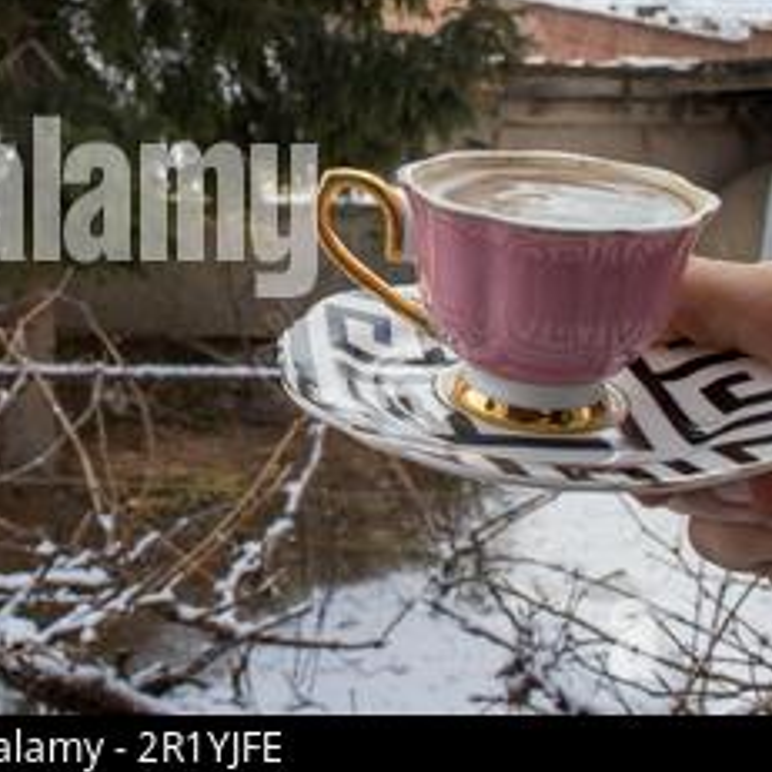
The camera sees the pink teacup @ (533, 272) at a depth of 39.0 cm.
In camera coordinates, the white and black patterned saucer @ (636, 452) has a depth of 39.3 cm.
The z-distance from the camera to the point at (770, 322) is 42.1 cm.
The distance from the camera to the point at (456, 175) is 40.8 cm.
The point at (543, 175) is at a depth of 41.1 cm.
Looking through the camera, the point at (606, 259) is about 38.8 cm away.
